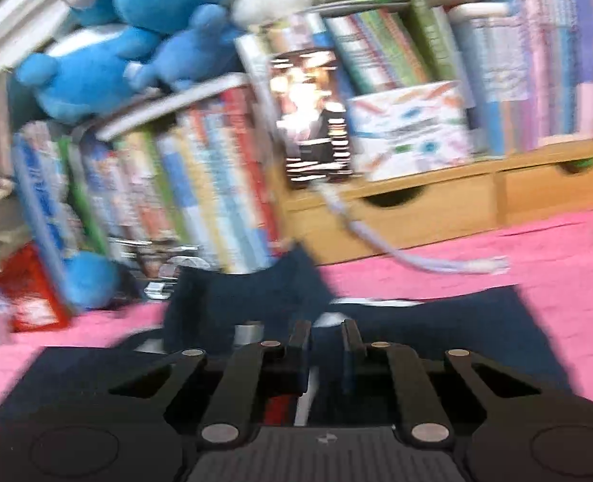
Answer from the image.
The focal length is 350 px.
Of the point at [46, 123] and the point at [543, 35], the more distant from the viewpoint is the point at [46, 123].
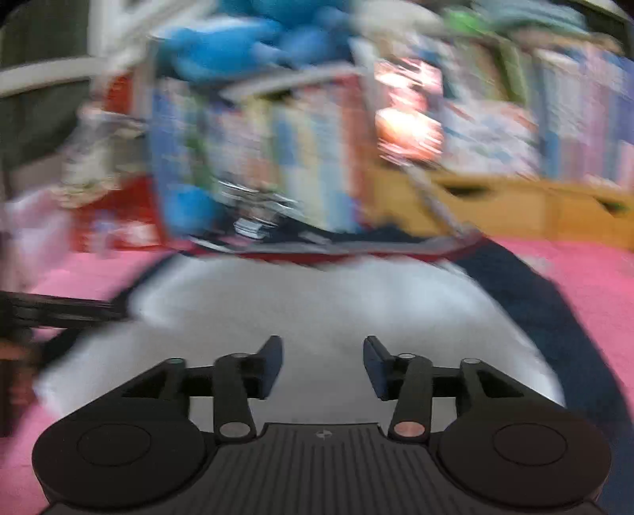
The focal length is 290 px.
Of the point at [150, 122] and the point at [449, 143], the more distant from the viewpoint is the point at [150, 122].
